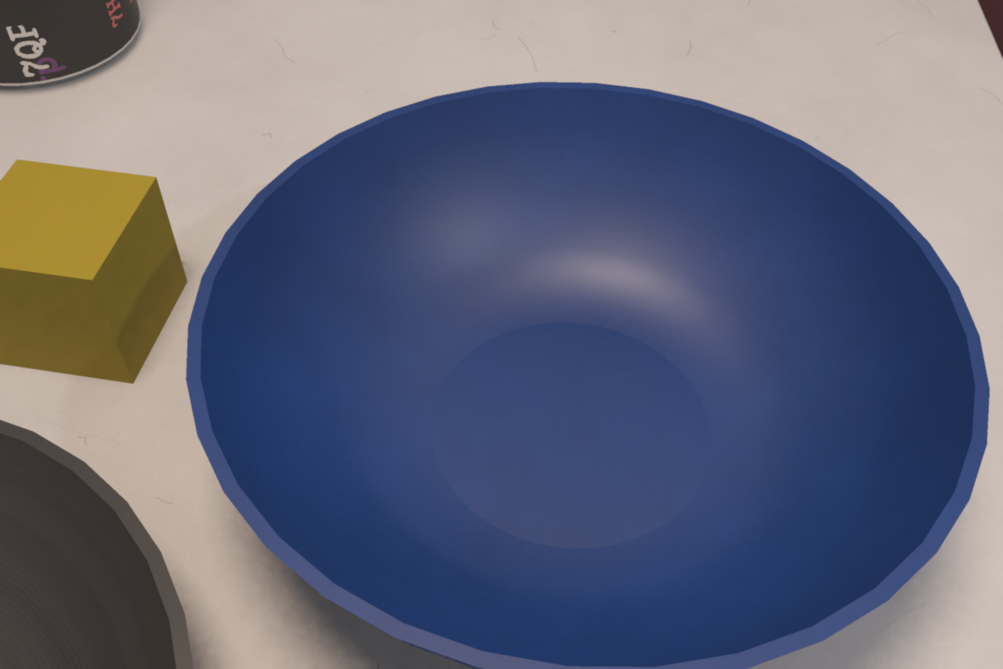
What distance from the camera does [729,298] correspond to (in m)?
0.283

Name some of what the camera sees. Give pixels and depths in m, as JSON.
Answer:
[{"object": "cube", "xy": [84, 269], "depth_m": 0.248}]

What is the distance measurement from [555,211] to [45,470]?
0.153 meters

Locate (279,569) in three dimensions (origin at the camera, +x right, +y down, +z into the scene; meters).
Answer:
(-0.052, 0.055, 0.239)

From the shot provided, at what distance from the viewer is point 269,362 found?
0.245 m

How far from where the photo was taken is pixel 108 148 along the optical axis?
34.3 cm

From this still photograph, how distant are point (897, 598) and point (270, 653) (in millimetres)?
144

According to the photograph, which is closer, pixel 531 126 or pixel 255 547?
pixel 255 547

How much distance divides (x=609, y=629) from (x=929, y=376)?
9.4cm

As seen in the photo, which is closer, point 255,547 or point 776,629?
point 776,629

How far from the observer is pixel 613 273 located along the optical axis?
295mm

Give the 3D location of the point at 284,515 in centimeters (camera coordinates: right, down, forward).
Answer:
(-4.5, 3.7, 20.9)

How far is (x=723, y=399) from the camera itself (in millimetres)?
269

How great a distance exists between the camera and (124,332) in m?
0.266

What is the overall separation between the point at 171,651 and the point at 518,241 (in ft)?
0.498

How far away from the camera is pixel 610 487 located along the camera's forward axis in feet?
0.823

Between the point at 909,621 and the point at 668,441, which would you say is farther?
the point at 668,441

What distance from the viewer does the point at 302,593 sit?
0.235m
